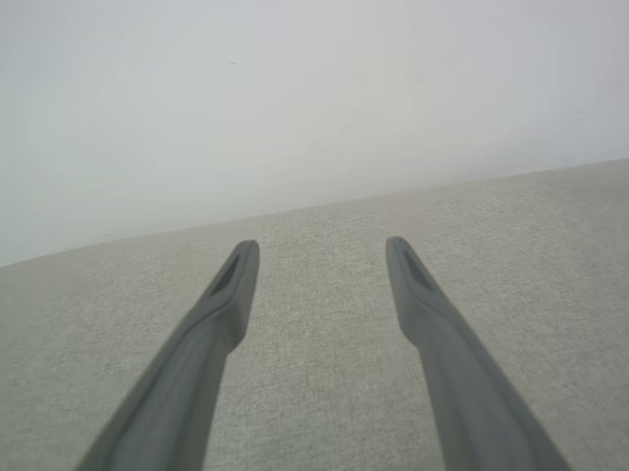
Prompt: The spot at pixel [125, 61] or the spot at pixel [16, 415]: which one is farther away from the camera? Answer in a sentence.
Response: Checking the spot at pixel [125, 61] against the spot at pixel [16, 415], the farther from the camera turns out to be the spot at pixel [125, 61].

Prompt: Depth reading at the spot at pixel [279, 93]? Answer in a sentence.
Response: The camera's distance to the spot at pixel [279, 93] comes out to 462 mm.

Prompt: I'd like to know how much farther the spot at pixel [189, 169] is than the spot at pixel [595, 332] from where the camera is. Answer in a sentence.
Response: The additional distance from the camera to the spot at pixel [189, 169], beyond the spot at pixel [595, 332], is 337 mm.

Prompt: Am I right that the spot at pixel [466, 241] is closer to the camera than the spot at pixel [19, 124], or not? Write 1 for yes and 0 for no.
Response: 1

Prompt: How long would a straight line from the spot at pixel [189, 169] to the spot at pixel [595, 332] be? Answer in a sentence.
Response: The Euclidean distance from the spot at pixel [189, 169] to the spot at pixel [595, 332] measures 518 mm.

